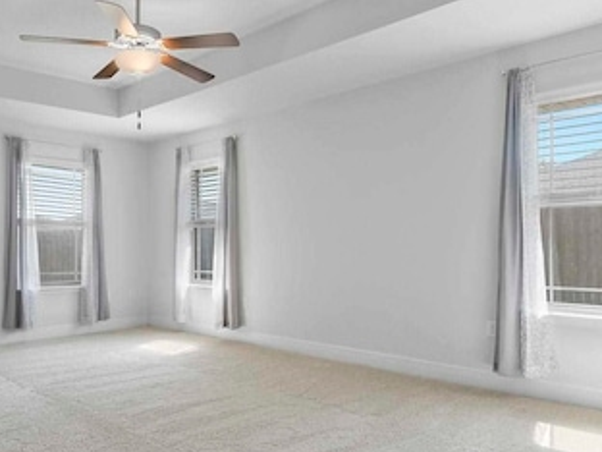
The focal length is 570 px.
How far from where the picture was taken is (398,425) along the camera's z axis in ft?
11.4

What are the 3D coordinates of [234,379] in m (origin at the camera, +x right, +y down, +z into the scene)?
(-0.55, 1.26, 4.58)

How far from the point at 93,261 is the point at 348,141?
3593 mm

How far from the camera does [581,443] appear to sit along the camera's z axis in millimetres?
3203

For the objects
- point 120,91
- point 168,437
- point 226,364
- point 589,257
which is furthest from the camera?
point 120,91

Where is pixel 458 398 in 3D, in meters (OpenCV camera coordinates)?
(1.12, 1.25, 4.09)

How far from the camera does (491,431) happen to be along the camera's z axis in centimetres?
338

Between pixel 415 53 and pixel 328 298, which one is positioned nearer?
pixel 415 53

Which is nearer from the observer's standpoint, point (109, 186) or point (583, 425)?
point (583, 425)

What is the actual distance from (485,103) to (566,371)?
2.07 meters

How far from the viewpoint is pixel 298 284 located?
19.2 ft

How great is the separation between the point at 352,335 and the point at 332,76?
2.35m

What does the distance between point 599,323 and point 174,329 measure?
4949mm

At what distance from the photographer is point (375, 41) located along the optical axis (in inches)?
164

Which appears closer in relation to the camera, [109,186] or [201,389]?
[201,389]

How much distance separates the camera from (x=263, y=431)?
10.9 feet

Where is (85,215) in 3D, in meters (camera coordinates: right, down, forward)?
(-2.69, -0.12, 6.98)

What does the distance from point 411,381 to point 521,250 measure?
1357mm

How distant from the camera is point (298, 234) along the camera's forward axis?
231 inches

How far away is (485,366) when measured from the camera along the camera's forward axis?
441cm

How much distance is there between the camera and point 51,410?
145 inches

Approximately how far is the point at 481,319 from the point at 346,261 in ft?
4.68

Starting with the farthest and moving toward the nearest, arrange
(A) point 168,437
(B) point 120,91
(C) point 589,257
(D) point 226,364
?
(B) point 120,91
(D) point 226,364
(C) point 589,257
(A) point 168,437
